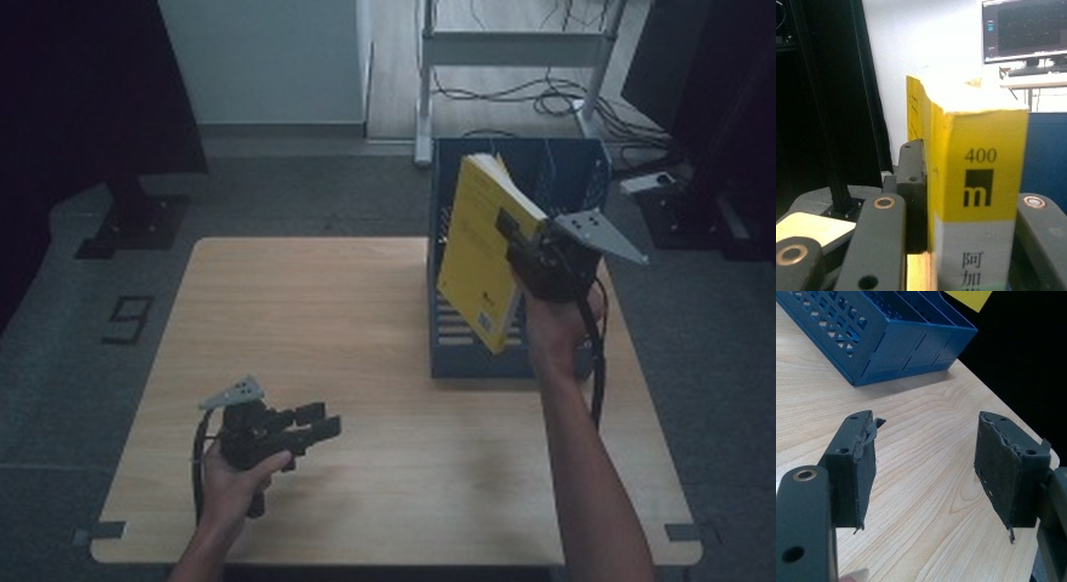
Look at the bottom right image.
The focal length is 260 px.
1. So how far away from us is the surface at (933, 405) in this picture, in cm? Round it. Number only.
38
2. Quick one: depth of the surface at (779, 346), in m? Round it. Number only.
0.28
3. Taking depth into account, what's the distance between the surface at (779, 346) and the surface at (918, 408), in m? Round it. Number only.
0.18
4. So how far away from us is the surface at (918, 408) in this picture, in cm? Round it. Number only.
36
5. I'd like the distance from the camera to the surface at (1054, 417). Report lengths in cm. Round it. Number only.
79
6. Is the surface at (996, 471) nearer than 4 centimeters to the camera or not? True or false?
False
